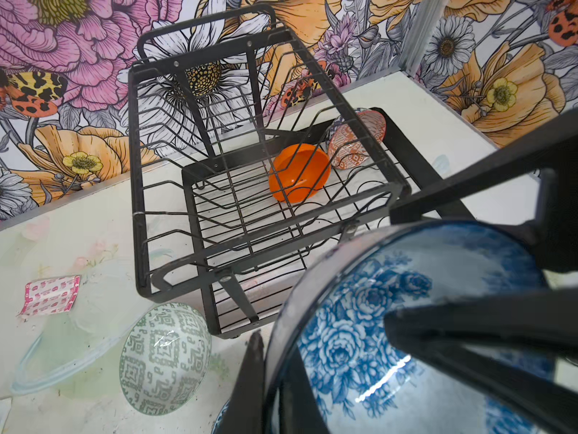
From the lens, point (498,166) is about 4 inches away.
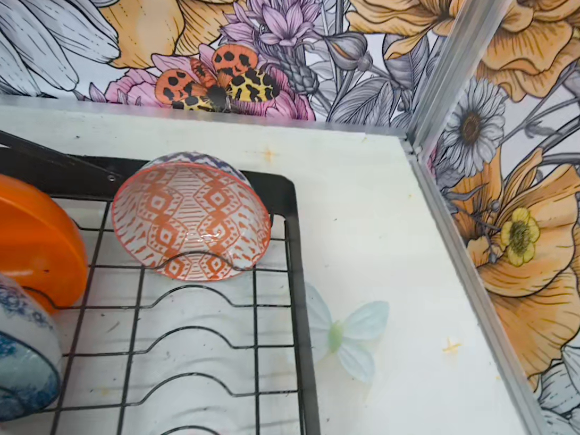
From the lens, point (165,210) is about 13 inches away.
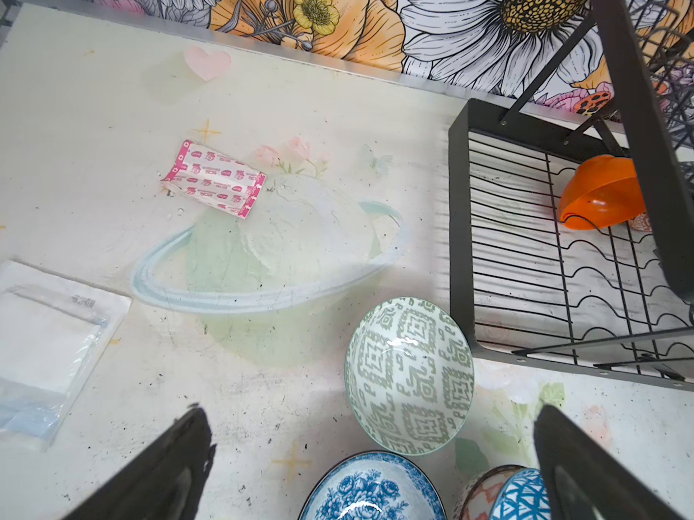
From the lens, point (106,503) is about 3 inches away.
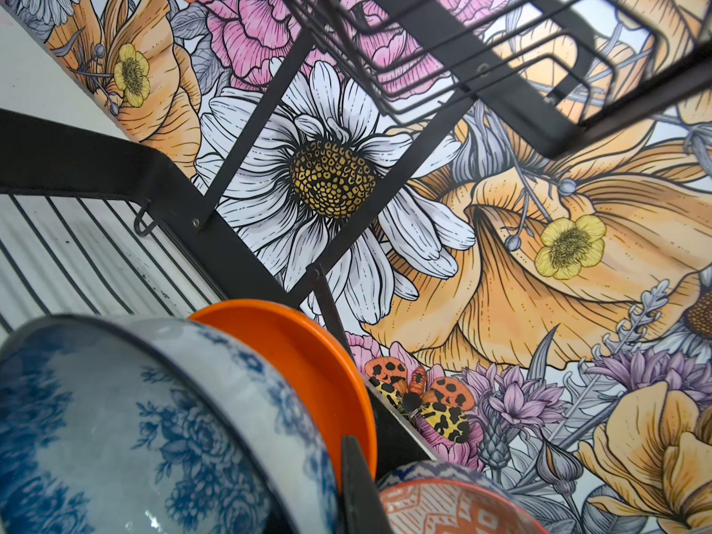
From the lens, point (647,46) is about 11 inches away.
